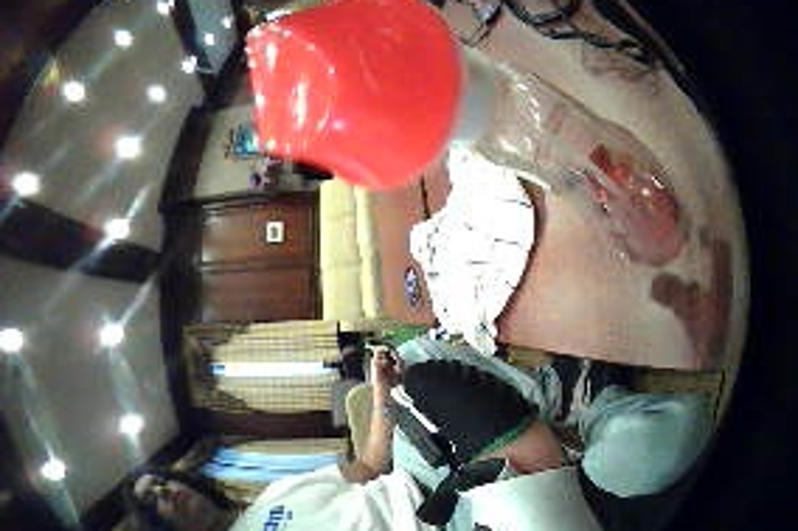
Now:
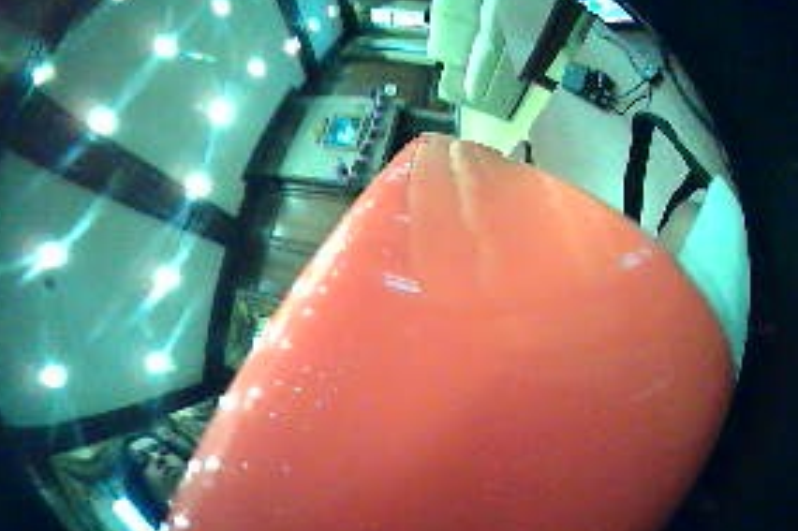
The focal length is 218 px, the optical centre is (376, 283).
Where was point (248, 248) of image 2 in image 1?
[181, 281]
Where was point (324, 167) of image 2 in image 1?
[238, 179]
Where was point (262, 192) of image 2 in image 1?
[182, 219]
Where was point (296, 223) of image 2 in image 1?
[223, 242]
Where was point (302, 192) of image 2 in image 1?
[221, 210]
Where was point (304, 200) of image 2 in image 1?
[226, 217]
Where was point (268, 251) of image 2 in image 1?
[202, 278]
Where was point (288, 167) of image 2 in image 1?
[202, 187]
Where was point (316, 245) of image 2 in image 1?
[248, 259]
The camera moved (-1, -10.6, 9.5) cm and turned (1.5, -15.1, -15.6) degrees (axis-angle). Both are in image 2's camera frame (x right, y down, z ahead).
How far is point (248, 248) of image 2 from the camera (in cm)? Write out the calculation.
Match in image 1: (181, 281)
Lens distortion: too large to triangulate
Depth: about 406.5 cm
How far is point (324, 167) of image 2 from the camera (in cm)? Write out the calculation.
Match in image 1: (238, 179)
Lens distortion: too large to triangulate
Depth: about 372.6 cm
